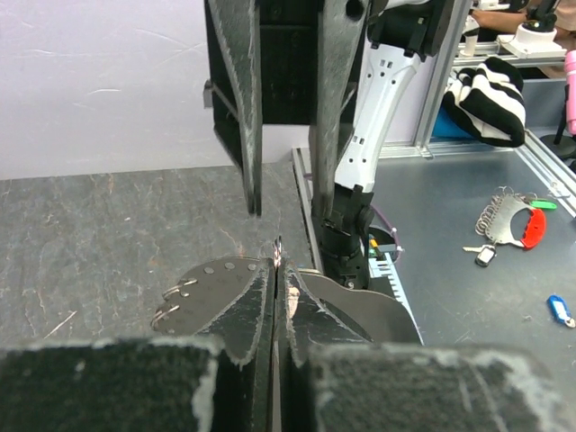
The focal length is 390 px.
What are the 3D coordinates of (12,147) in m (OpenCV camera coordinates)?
(-0.577, -0.144, 0.797)

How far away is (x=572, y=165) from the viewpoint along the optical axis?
3.784ft

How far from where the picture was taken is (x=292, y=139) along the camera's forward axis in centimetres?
86.7

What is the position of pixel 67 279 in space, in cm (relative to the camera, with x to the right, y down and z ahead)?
(-35.7, 10.3, 61.9)

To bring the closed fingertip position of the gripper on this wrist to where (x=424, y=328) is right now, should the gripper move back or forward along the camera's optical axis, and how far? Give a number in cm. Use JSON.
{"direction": "forward", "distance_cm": 41.3}

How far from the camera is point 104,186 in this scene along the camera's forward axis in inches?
30.99

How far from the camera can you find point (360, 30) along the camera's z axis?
154 mm

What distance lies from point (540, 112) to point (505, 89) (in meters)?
0.47

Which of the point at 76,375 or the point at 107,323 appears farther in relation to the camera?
the point at 107,323

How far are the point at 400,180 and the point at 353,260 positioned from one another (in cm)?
27.2

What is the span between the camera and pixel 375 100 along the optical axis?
517 mm

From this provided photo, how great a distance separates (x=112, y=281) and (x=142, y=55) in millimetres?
410

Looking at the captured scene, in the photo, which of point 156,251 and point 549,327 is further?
point 156,251

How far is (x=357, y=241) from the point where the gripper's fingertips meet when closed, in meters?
0.48

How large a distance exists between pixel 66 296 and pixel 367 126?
1.701ft

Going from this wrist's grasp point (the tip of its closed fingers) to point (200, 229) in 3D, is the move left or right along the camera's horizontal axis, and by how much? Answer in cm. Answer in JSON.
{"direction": "left", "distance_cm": 15.5}

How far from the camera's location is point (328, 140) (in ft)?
0.48

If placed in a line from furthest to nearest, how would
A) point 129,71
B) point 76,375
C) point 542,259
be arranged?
point 129,71 > point 542,259 > point 76,375

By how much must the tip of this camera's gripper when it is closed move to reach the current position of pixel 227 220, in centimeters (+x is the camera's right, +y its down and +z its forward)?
(-10.8, -1.1, 57.3)

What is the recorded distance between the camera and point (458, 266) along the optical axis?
646 millimetres

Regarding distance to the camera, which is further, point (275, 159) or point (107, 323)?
point (275, 159)

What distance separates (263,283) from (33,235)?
2.380 feet

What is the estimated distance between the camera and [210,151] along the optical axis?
85.6 centimetres

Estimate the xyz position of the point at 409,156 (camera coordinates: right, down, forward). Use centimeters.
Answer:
(27.0, -13.4, 87.4)

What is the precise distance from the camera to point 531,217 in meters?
0.72

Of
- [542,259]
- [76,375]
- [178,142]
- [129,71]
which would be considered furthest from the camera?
[178,142]

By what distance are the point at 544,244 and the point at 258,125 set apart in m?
0.71
